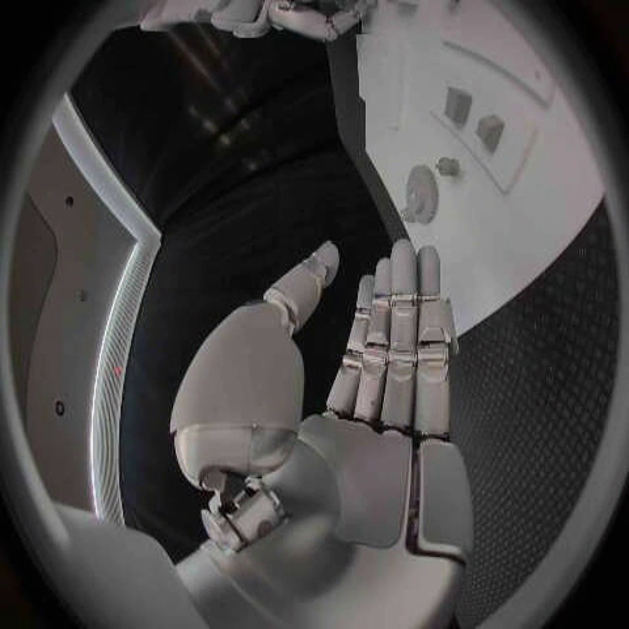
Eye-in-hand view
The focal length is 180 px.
viewer distance to pixel (313, 211) - 1008 mm
depth of pixel (233, 294) - 945 mm
pixel (176, 290) depth estimate - 1112 mm
